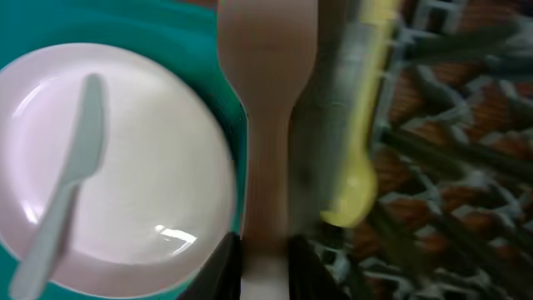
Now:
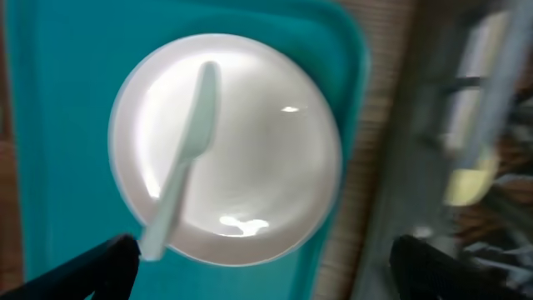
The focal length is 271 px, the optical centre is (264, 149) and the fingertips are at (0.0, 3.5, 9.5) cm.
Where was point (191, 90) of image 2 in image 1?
[74, 105]
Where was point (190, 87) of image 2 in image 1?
[71, 102]
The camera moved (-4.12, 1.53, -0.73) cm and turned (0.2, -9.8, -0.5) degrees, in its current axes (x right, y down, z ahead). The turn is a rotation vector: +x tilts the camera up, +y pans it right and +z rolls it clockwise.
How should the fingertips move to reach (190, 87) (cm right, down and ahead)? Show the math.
In image 1: (71, 102)
Lens distortion: small
With the camera's turn undone = (71, 102) rotated by (-0.2, 9.8, 0.5) degrees = (134, 106)
Shift in x = 134 - 190 = -56 px
Pixels from centre = 134 - 264 = -130 px
Depth = (focal length * move right - pixels from centre * move ahead) / shift = (271 * (-4.12) - (-130) * (-0.73)) / (-56) = (-1116.52 - 94.9) / (-56) = -1211.42 / (-56) = 21.6 cm
Right of the camera = (x - centre x) * depth / focal length = (190 - 264) * 21.6 / 271 = -5.9 cm
Down from the camera = (y - centre y) * depth / focal length = (87 - 149) * 21.6 / 271 = -4.9 cm
From the fingertips = (right, down, depth) - fingertips = (-5.9, -4.9, 21.6) - (0.0, 3.5, 9.5) = (-5.9, -8.4, 12.1) cm
Between the fingers? no
